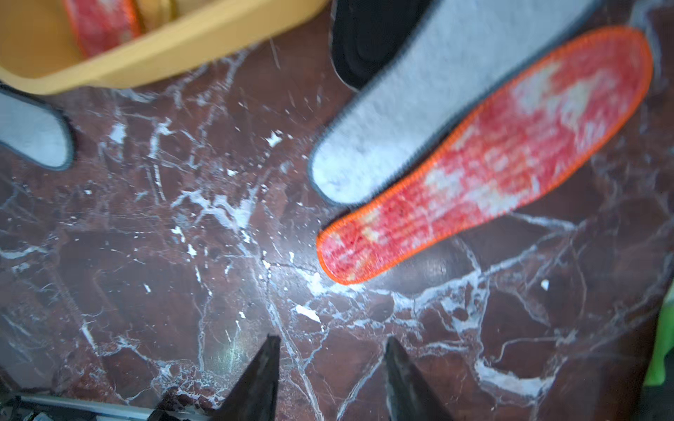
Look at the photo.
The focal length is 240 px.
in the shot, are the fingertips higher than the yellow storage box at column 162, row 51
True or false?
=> false
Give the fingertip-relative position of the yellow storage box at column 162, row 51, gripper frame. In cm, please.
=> 8.9 centimeters to the left / 10.3 centimeters up / 8.4 centimeters forward
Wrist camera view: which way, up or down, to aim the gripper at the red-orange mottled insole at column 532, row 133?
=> up
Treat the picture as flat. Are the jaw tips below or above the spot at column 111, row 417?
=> above
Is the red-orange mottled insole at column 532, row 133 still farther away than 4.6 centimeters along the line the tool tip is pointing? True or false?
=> true
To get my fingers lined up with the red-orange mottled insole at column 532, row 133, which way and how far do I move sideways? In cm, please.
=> 13.3 centimeters to the right
